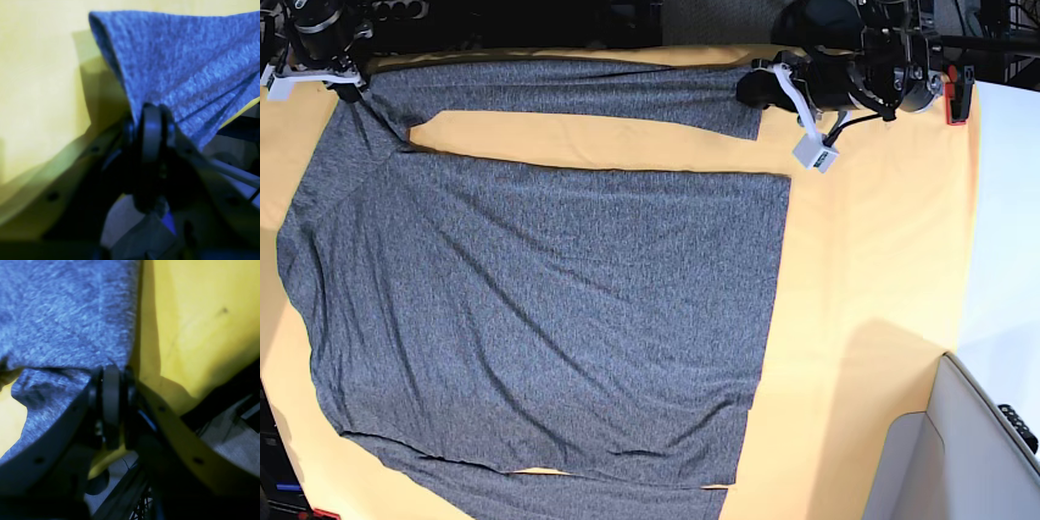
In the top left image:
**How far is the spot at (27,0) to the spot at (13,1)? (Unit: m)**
0.005 meters.

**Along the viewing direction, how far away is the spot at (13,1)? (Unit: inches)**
3.5 inches.

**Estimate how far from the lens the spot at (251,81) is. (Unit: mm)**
182 millimeters.

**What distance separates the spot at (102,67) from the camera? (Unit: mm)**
116 millimeters.

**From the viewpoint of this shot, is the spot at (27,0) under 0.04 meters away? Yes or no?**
No.

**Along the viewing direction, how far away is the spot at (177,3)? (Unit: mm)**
128 millimeters.

